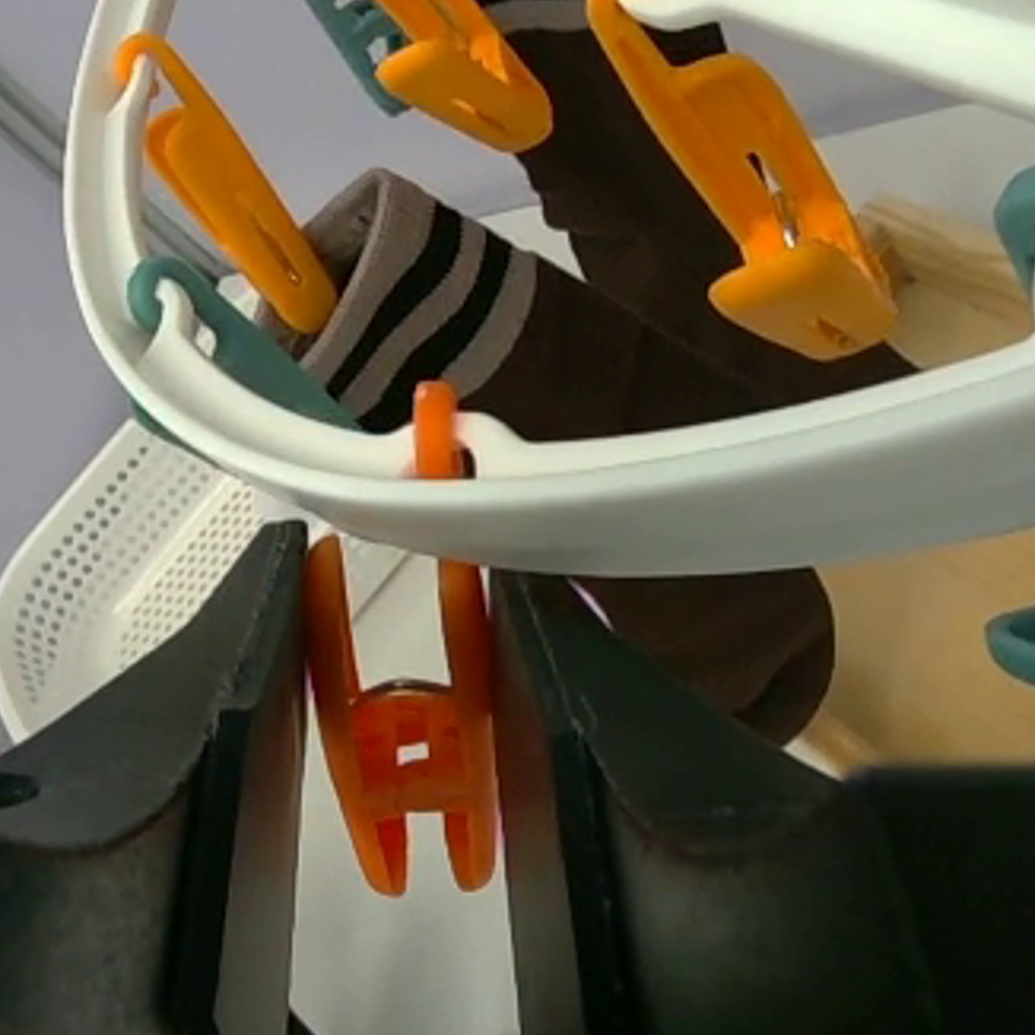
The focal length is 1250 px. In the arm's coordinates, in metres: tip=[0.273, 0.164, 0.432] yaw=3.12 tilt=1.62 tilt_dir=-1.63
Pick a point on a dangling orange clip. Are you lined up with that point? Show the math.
Dangling orange clip: pixel (195, 147)
Where the gripper would land if lowered straight down: (401, 559)
Gap right in the picture ≈ -0.033 m
Gap up in the picture ≈ 0.093 m
Picture right, in the arm's axes = (cos(yaw), sin(yaw)) = (cos(3.12), sin(3.12)) = (-1.000, 0.022)
Picture up, in the arm's axes = (-sin(yaw), cos(yaw)) = (-0.022, -1.000)
Move = gap right × picture right + gap up × picture up = -0.033 × (-1.000, 0.022) + 0.093 × (-0.022, -1.000) = (0.031, -0.094) m
Goal = tip + move = (0.273, 0.164) + (0.031, -0.094) = (0.304, 0.070) m
Length of the move = √(0.031² + (-0.094)²) = 0.099 m
Lined up (within 0.02 m)? 0.099 ≥ 0.02, so no
